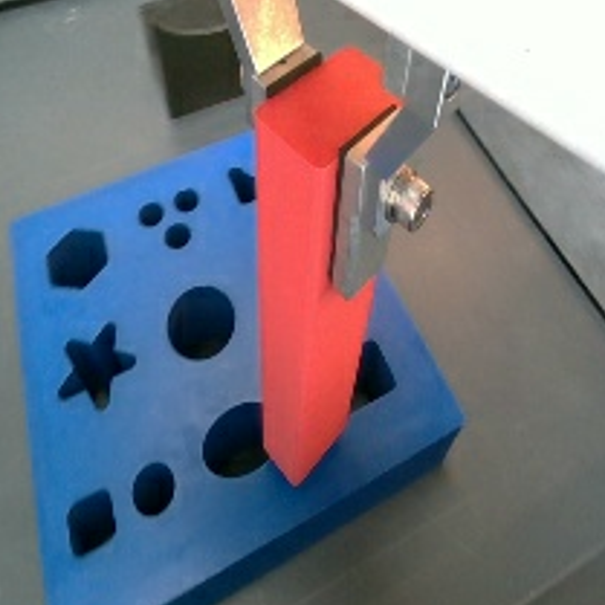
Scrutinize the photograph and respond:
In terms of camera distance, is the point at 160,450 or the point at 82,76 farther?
the point at 82,76

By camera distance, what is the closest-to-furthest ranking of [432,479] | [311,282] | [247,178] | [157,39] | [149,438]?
1. [311,282]
2. [149,438]
3. [432,479]
4. [247,178]
5. [157,39]

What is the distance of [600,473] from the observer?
301 millimetres

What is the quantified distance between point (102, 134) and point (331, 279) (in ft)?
1.22

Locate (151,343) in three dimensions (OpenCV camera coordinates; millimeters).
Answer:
(-93, 19, 277)

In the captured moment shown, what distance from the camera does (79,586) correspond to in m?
0.21

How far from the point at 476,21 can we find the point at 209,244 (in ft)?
0.85

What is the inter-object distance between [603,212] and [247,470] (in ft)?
1.04

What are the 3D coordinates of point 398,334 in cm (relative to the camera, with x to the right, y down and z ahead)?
(6.0, 1.5, 28.6)

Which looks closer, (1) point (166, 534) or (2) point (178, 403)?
(1) point (166, 534)

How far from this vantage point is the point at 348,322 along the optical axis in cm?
18.1

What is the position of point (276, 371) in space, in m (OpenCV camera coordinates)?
(-0.011, 0.022, 0.192)

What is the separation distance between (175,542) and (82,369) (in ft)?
0.39

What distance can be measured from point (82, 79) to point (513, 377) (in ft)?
1.54

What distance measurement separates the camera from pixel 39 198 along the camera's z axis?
40.0 centimetres

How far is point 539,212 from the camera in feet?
1.30

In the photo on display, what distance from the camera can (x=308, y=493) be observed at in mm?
238

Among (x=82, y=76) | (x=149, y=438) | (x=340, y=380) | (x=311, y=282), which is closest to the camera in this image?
(x=311, y=282)

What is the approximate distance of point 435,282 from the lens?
0.37m

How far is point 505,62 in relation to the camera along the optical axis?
0.233 feet

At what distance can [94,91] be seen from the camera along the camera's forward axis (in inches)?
18.51

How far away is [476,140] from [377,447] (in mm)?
297
